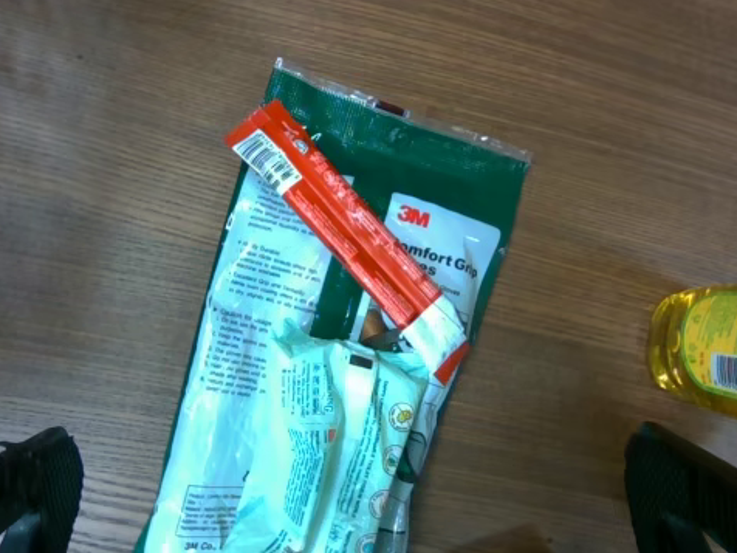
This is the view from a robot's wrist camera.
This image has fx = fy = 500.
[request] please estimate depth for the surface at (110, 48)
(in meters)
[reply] 0.246 m
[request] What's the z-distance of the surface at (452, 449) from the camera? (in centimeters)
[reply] 26.4 cm
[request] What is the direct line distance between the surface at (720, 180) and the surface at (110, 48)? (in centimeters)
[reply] 33.8 cm
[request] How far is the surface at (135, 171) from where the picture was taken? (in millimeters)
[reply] 246 mm
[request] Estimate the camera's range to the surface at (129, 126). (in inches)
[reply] 9.7 in
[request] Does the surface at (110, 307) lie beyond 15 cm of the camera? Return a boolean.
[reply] true
